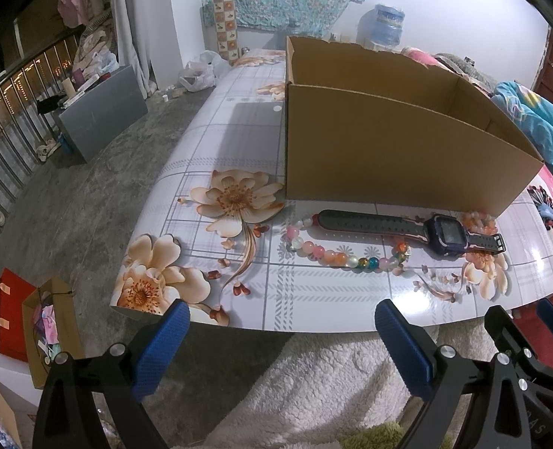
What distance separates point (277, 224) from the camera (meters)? 0.201 meters
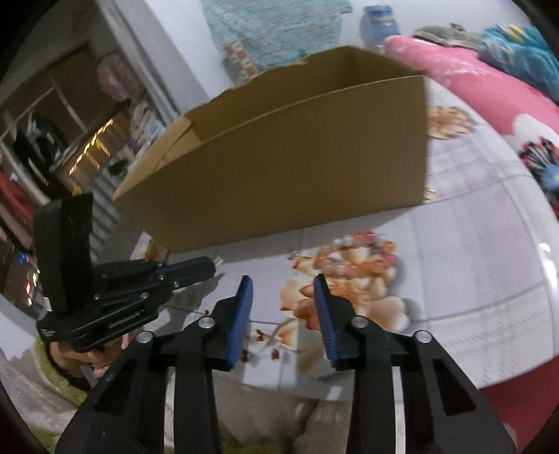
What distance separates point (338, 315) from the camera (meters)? 0.082 meters
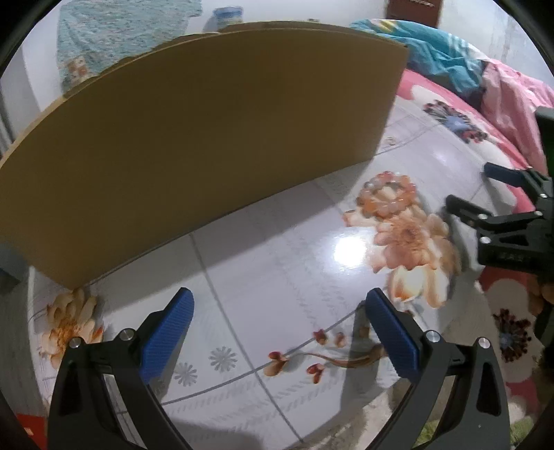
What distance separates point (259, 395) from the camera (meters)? 0.087 meters
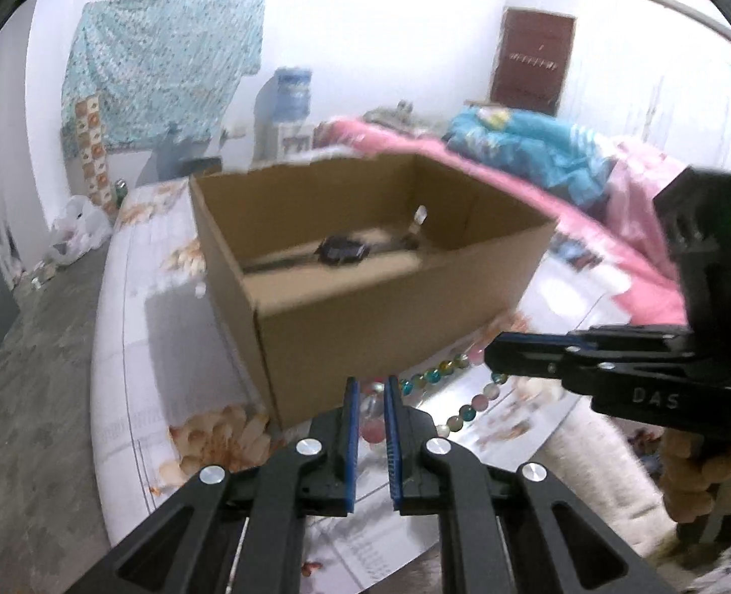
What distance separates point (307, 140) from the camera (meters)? 1.901 meters
